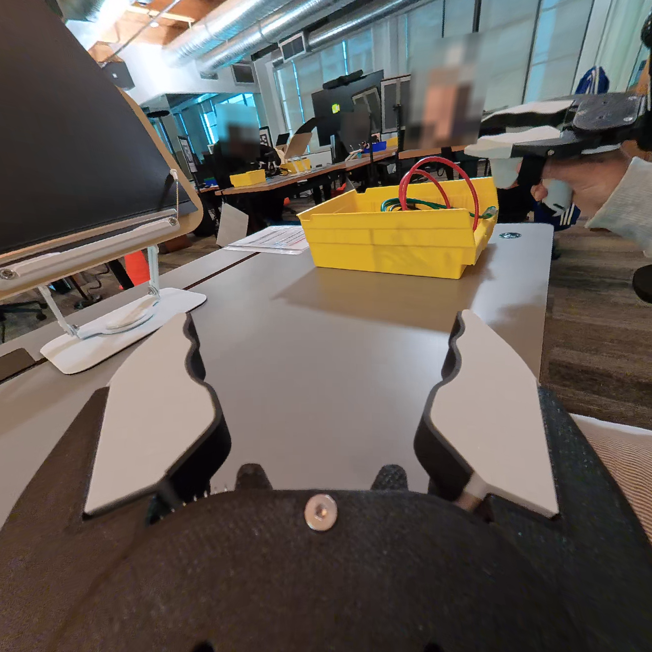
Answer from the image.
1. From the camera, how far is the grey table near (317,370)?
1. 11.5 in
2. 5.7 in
1.
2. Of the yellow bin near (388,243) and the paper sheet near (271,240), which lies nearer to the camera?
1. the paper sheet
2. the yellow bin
2.
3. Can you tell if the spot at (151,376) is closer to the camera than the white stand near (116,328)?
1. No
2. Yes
2.
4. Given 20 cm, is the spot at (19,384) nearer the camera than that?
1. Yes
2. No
2.
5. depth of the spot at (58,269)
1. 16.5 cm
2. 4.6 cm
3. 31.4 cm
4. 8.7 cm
3.
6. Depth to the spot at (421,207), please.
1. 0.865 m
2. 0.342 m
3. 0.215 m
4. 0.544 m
4.
